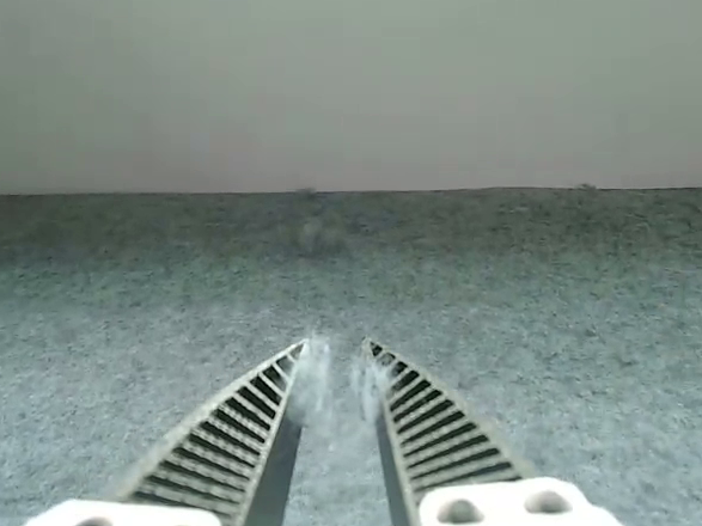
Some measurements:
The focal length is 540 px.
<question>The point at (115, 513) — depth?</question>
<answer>It's 76 millimeters away.</answer>
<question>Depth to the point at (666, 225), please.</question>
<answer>I'd say 429 millimeters.</answer>
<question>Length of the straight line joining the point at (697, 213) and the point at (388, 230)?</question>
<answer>approx 252 millimeters</answer>
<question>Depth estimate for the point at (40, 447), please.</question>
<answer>Its depth is about 266 millimeters.</answer>
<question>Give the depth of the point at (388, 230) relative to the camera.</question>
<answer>Estimated at 433 millimeters.</answer>
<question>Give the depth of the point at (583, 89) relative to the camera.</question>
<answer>435 millimeters from the camera.</answer>
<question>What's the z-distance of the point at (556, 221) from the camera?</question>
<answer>438 millimeters, roughly.</answer>
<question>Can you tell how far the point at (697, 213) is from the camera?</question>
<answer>It's roughly 443 millimeters from the lens.</answer>
